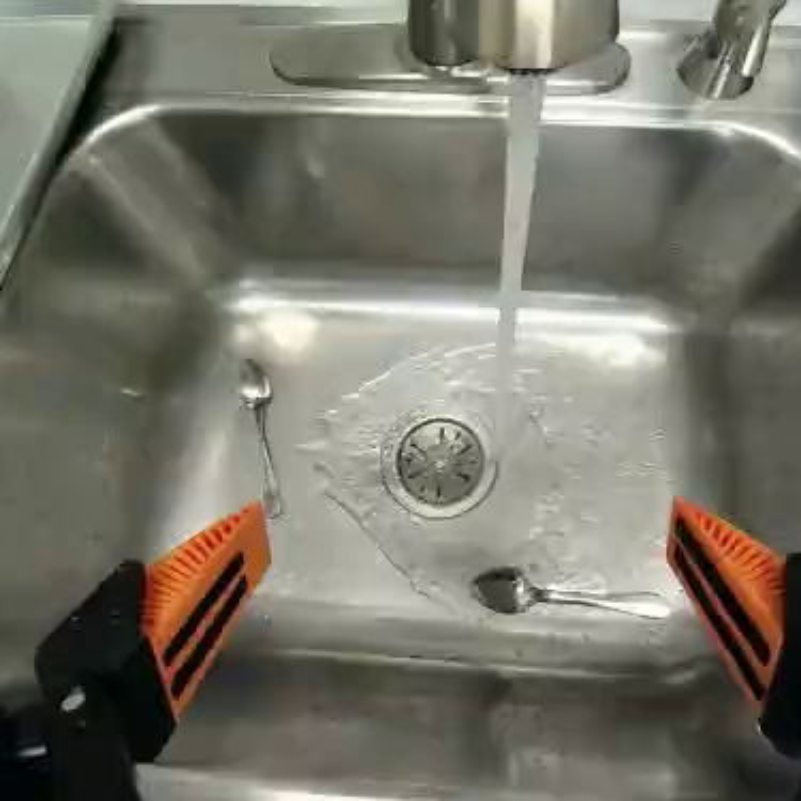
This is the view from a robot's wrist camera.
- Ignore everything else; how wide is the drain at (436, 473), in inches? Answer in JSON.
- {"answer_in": 3.7}
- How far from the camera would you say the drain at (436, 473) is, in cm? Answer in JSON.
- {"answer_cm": 46.9}
